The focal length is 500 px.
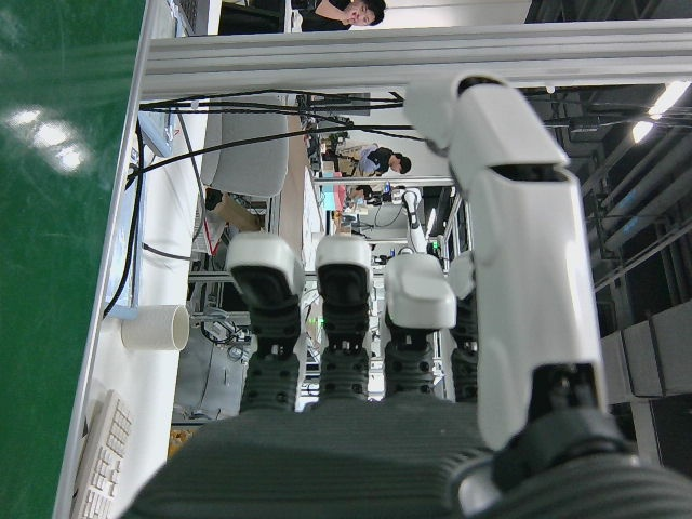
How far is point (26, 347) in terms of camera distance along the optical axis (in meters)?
0.241

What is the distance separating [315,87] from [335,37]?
0.058 m

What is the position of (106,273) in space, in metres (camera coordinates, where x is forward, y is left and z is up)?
(0.316, 0.152, -0.006)

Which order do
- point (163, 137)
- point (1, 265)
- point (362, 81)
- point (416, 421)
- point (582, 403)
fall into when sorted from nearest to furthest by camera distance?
point (582, 403) → point (416, 421) → point (1, 265) → point (362, 81) → point (163, 137)

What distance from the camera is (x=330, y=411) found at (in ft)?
0.429

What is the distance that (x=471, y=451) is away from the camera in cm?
10.8

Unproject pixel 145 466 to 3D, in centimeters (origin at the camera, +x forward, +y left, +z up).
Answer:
(98.8, 39.9, -40.2)

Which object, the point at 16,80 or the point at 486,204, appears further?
the point at 16,80

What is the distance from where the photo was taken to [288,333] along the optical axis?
21.5cm

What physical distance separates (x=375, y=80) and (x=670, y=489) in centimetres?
50.3

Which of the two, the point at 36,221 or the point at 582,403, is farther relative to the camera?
the point at 36,221

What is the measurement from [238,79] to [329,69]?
0.321 ft

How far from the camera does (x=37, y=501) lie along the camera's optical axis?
24.4 cm

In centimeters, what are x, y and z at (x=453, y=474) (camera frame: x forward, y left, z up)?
(10.1, -2.1, -4.2)

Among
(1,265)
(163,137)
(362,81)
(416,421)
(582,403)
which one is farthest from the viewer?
(163,137)

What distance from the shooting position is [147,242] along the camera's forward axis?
3.338 ft

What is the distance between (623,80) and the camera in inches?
20.91

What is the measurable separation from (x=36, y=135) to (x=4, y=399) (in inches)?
5.07

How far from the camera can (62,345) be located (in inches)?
10.58

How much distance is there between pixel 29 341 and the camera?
243 mm

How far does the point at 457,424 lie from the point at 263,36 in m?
0.524

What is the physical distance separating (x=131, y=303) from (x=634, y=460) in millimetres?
908

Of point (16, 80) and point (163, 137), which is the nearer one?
point (16, 80)
